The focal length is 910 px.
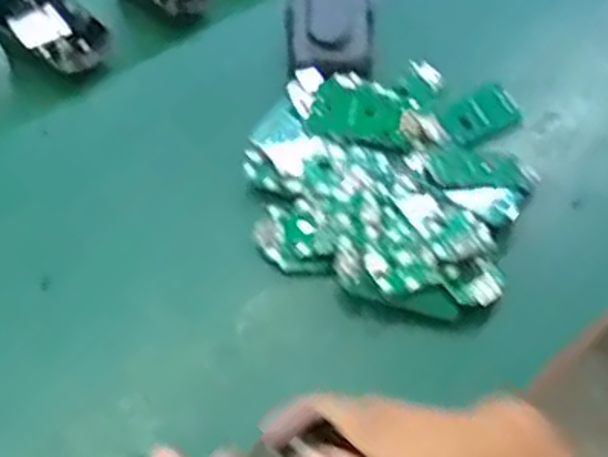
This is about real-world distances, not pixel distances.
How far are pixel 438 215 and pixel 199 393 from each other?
146 millimetres

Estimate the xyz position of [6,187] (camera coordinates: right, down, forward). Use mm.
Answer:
(-165, -25, 534)

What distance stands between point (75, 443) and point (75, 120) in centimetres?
19.4

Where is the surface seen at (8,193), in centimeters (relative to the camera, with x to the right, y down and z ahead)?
(-16.4, -2.1, 53.5)

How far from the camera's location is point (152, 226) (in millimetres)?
541

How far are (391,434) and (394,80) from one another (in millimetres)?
297

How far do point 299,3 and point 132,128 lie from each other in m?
0.125

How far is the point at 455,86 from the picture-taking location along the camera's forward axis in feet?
1.744

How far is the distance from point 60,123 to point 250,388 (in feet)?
0.650

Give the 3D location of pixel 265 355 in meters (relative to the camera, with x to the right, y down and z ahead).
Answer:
(-0.017, 0.060, 0.451)

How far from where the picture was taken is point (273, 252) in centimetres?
46.9

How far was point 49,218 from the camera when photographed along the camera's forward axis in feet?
1.764

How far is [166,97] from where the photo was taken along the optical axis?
543mm

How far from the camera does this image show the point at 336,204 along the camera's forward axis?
47.4 centimetres

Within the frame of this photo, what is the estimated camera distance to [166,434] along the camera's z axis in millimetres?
429

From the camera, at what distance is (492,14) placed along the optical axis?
555mm

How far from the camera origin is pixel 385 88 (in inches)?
20.89
